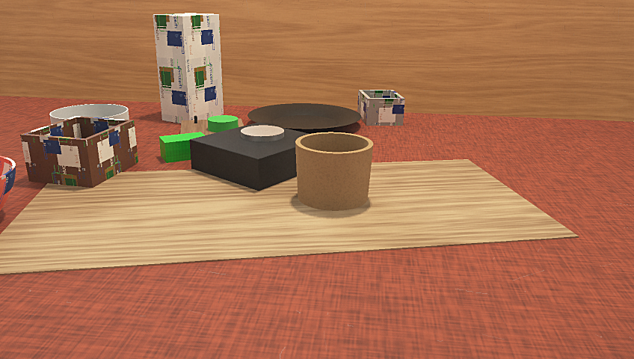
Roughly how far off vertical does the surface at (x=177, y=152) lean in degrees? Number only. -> 0
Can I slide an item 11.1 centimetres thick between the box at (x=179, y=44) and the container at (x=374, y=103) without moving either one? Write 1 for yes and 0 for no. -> 1
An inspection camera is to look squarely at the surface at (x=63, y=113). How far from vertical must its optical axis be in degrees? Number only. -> 89
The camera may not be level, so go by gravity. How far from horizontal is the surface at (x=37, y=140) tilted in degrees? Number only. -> 90
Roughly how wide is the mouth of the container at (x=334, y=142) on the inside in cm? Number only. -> 6.3
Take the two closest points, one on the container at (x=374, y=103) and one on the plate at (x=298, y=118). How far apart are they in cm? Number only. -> 0.8
